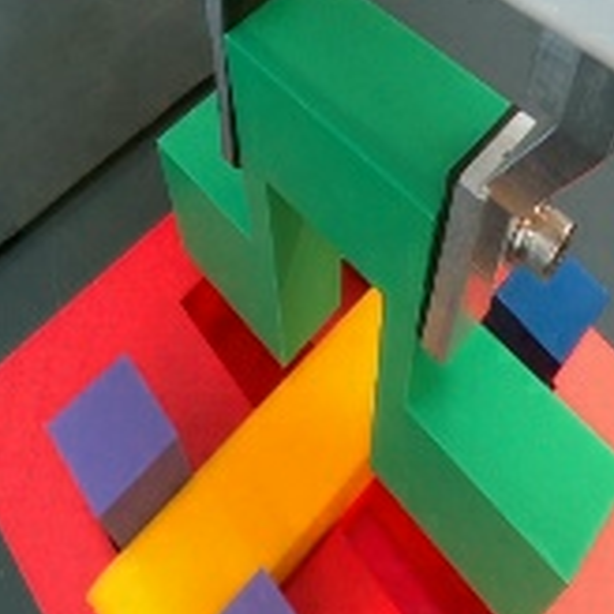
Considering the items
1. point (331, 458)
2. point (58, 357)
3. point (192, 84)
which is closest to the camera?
point (331, 458)

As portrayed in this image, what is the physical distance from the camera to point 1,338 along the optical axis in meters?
0.31

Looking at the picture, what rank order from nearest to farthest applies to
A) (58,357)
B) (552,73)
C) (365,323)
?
(552,73), (365,323), (58,357)

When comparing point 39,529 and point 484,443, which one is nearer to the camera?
point 484,443

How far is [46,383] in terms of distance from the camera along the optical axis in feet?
0.81

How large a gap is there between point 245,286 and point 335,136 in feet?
0.30

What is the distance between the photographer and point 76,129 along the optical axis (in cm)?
34.4

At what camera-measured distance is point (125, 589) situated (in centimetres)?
18.9

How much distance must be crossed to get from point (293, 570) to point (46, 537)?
0.10 m

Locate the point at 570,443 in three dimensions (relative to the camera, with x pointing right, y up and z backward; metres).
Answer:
(0.070, -0.027, -0.154)

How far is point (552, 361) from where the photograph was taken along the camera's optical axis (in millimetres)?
196

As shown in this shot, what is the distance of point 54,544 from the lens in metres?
0.22

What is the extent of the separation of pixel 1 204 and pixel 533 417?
0.969 ft

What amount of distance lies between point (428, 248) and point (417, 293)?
13 mm

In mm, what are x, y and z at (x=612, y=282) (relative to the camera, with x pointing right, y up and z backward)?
(175, 10, -336)

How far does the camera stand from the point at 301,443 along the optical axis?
209 millimetres

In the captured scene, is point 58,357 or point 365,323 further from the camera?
point 58,357

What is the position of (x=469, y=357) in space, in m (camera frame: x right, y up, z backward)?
(0.046, -0.011, -0.166)

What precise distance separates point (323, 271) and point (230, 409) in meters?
0.07

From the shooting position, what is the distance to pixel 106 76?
1.147ft

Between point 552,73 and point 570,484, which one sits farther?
point 570,484

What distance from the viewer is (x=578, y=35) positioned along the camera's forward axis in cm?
6.7

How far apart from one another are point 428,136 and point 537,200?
1.22 inches
